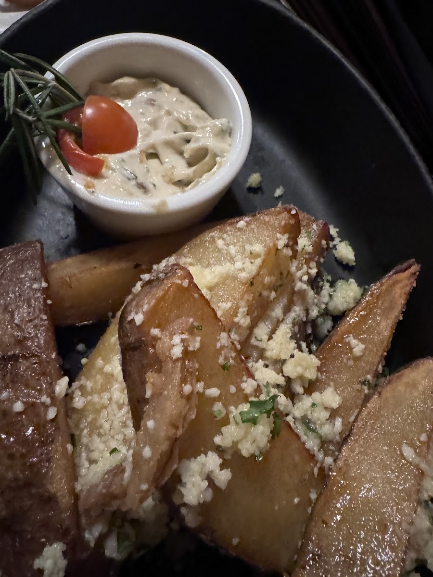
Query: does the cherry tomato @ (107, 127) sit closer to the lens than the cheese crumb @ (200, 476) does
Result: Nope.
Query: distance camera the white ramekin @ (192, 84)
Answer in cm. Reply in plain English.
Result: The distance from the camera to the white ramekin @ (192, 84) is 25.6 cm.
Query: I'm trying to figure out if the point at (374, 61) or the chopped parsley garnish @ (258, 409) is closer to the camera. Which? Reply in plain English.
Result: From the camera's viewpoint, the closer of the point at (374, 61) and the chopped parsley garnish @ (258, 409) is the chopped parsley garnish @ (258, 409).
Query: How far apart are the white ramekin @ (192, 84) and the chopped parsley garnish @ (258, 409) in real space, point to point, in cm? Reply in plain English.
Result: Between the white ramekin @ (192, 84) and the chopped parsley garnish @ (258, 409), the distance is 12.4 cm.
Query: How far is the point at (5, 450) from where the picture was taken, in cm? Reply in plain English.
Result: The distance between the lens and the point at (5, 450) is 19.3 cm.
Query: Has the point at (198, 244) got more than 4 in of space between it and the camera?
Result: Yep.
